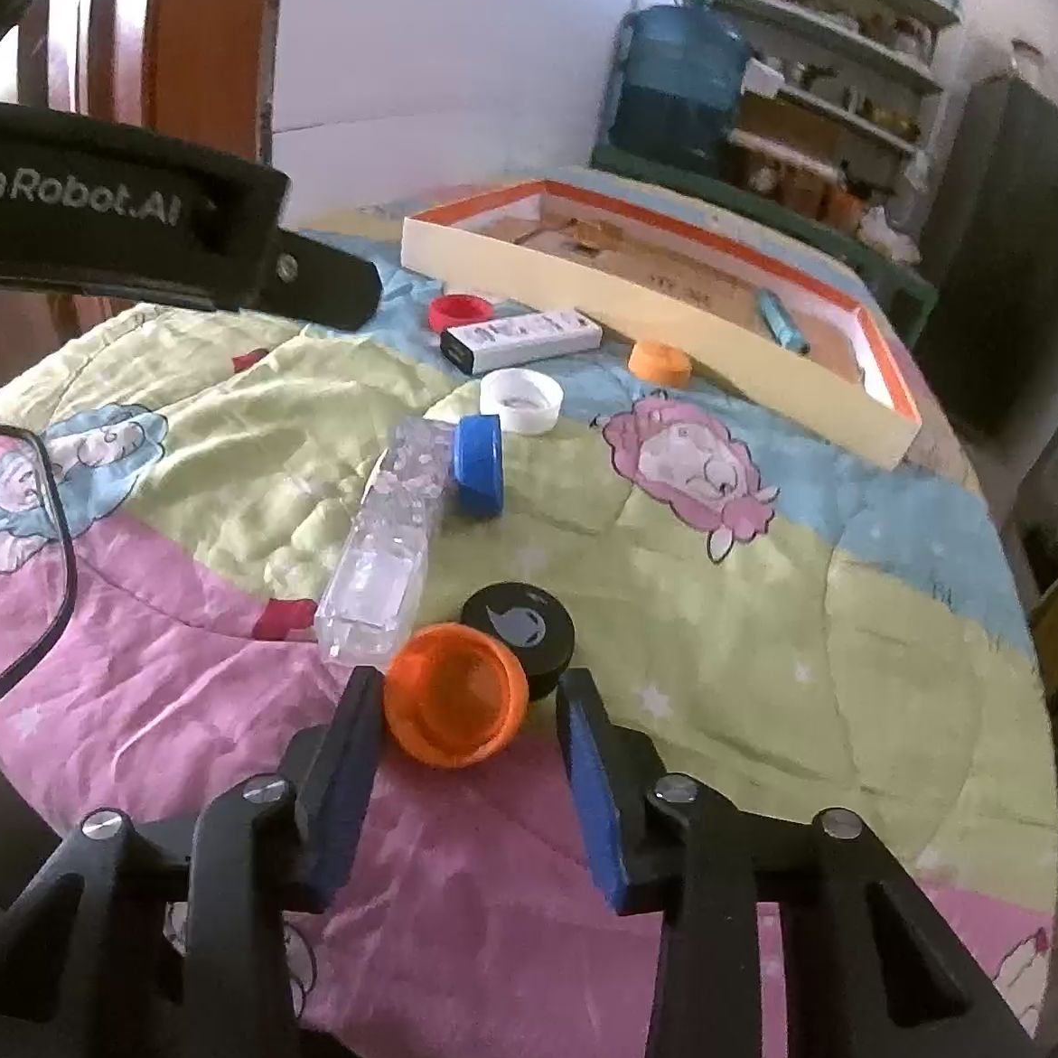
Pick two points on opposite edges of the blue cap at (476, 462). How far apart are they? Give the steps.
Real span ≈ 3.2 cm
Edge pixels: (475, 414), (479, 521)
Span in pixels = sqrt((479 - 475)^2 + (521 - 414)^2) = 107 px
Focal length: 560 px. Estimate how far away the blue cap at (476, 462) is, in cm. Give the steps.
Distance from the camera = focal length * real span / span in pixels = 560 * 3.2 / 107 = 16.7 cm
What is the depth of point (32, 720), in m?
0.103
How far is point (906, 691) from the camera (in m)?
0.144
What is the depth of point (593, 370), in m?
0.243
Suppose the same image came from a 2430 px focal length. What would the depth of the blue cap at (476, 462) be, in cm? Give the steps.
Distance from the camera = focal length * real span / span in pixels = 2430 * 3.2 / 107 = 72.7 cm
